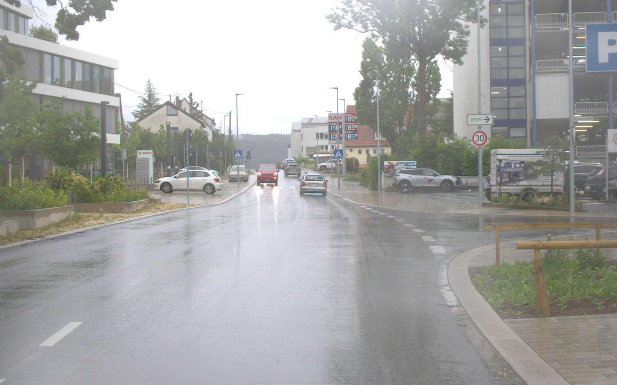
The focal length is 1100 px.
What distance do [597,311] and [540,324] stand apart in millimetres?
872

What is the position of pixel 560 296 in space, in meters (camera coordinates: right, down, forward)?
(2.81, 1.19, 12.17)

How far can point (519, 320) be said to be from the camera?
37.8ft

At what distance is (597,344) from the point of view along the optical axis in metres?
9.56

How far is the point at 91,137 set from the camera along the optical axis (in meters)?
71.0

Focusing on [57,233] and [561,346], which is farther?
[57,233]

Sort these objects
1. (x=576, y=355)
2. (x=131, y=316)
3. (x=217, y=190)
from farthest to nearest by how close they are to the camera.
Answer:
(x=217, y=190) → (x=131, y=316) → (x=576, y=355)

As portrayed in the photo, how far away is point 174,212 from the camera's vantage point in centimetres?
3953

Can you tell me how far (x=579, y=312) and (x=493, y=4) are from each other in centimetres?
6489

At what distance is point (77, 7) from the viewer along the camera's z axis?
25.3 meters

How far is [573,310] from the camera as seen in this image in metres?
11.5

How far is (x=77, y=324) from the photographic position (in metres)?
10.8

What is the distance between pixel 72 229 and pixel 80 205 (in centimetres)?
729

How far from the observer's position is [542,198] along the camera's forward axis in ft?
135

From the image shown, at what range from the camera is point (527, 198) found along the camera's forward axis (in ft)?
135

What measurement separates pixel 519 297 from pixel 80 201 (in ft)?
80.0

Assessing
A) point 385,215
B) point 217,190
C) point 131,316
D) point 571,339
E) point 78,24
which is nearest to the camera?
point 571,339

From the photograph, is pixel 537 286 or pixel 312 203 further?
pixel 312 203

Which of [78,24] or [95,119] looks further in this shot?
[95,119]

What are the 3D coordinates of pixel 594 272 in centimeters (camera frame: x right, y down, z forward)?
(399, 116, 1526)

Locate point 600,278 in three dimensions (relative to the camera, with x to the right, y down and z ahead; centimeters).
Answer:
(381, 116, 1427)

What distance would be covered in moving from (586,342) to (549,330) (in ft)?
4.05

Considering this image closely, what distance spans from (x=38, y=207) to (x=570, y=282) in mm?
20817
